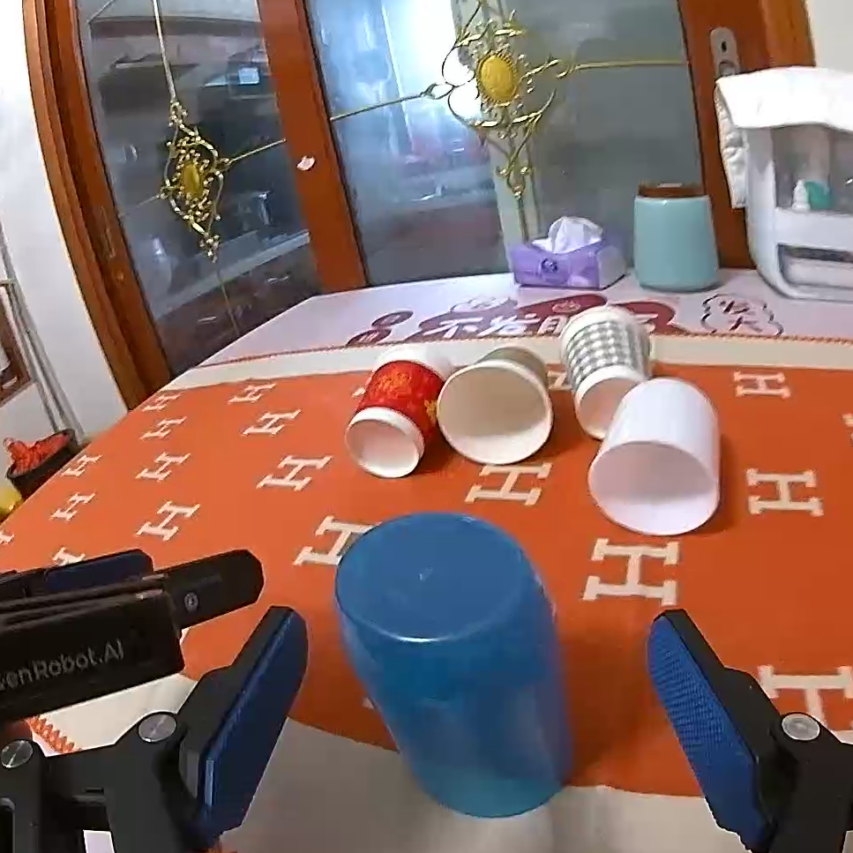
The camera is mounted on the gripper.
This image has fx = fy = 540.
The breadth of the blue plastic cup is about 0.056 m.
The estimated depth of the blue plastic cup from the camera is 0.127 m.
